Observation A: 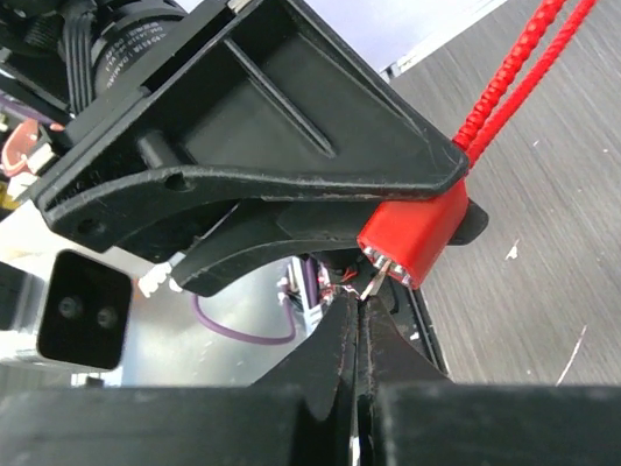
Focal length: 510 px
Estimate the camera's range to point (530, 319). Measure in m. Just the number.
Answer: 0.418
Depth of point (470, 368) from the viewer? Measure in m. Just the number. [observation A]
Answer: 0.435
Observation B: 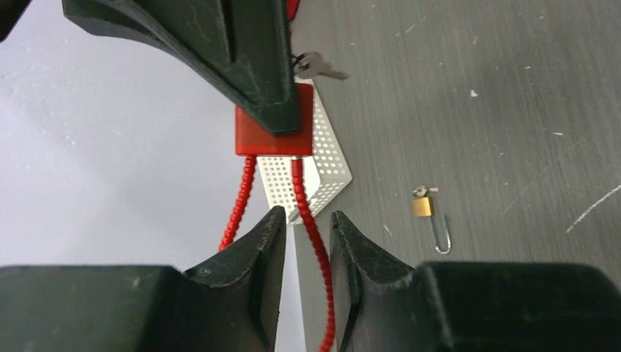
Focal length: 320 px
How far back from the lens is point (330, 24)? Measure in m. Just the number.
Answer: 0.638
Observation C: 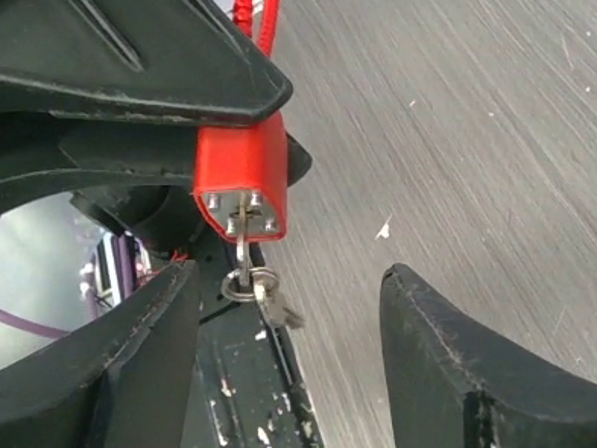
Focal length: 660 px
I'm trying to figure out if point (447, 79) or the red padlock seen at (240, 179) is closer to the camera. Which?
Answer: red padlock seen at (240, 179)
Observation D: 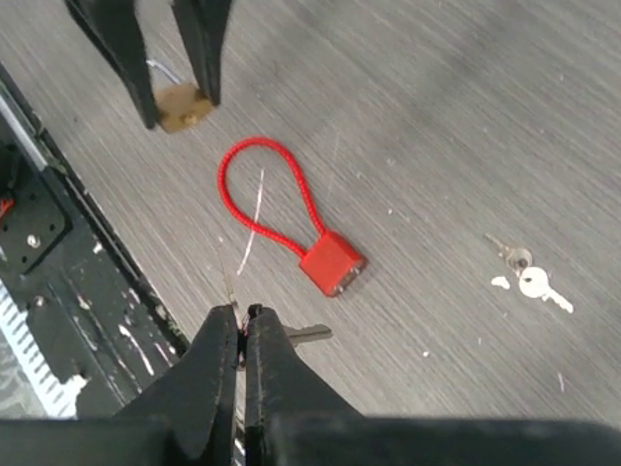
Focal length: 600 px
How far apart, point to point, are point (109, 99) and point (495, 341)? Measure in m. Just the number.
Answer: 0.367
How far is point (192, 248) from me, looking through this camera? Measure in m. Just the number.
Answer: 0.454
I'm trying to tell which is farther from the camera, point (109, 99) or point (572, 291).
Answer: point (109, 99)
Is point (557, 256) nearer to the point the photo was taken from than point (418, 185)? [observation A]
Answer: Nope.
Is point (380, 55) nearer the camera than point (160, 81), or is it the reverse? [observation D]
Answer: point (380, 55)
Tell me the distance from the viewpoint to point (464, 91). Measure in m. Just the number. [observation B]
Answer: 0.398
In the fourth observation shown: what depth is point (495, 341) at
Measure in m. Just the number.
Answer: 0.368
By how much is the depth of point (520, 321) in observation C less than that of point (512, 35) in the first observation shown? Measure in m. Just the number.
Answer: 0.137
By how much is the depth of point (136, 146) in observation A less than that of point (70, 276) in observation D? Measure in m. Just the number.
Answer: 0.334
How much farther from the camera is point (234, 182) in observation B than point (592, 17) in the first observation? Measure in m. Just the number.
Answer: 0.257
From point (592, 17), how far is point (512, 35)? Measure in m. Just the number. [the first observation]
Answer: 0.089
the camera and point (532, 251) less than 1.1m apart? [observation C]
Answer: Yep.
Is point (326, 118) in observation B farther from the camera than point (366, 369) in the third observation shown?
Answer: Yep.
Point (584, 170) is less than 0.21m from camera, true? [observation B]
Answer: Nope.
